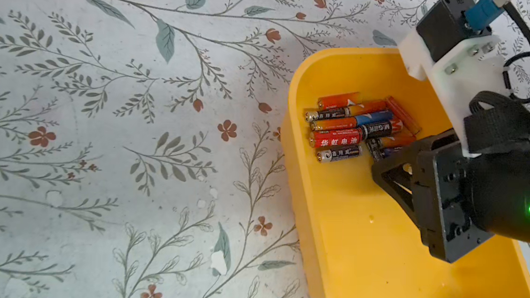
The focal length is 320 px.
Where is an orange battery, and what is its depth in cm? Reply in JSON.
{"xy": [334, 101], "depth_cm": 29.1}
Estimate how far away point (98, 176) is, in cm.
22.3
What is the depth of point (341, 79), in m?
0.270
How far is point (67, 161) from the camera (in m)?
0.219
